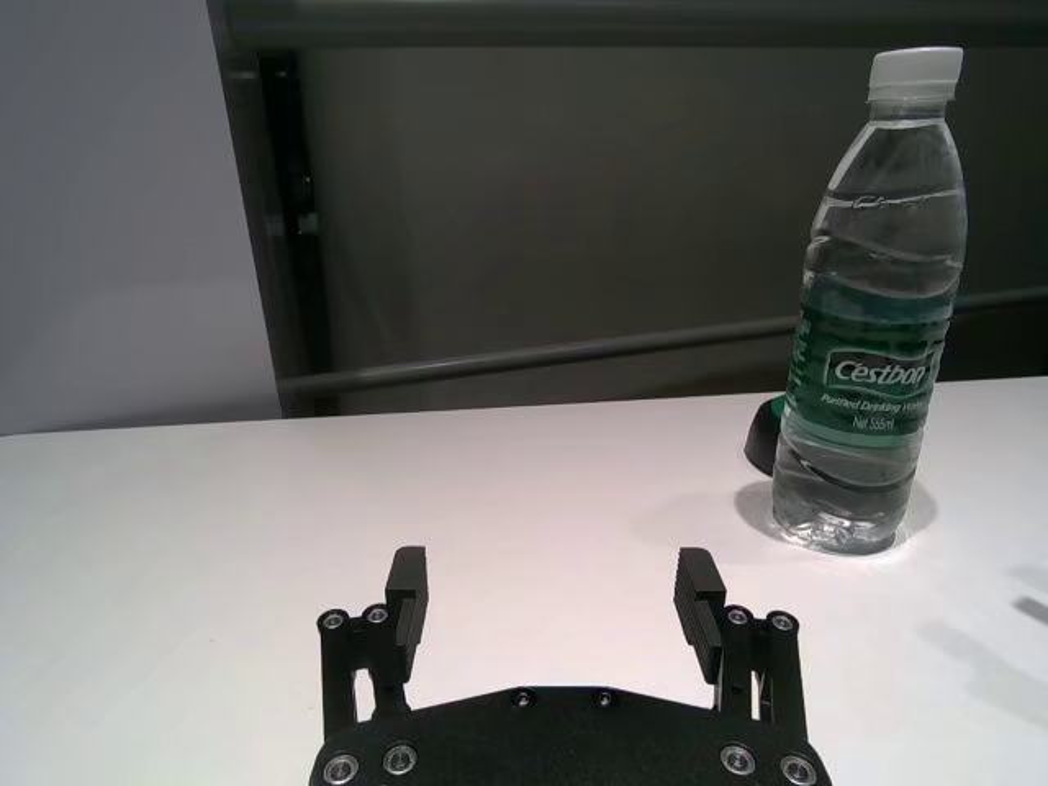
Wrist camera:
The camera sees the bottle at column 889, row 228 at a depth of 261mm.
End to end, the bottle at column 889, row 228 spans about 226mm.
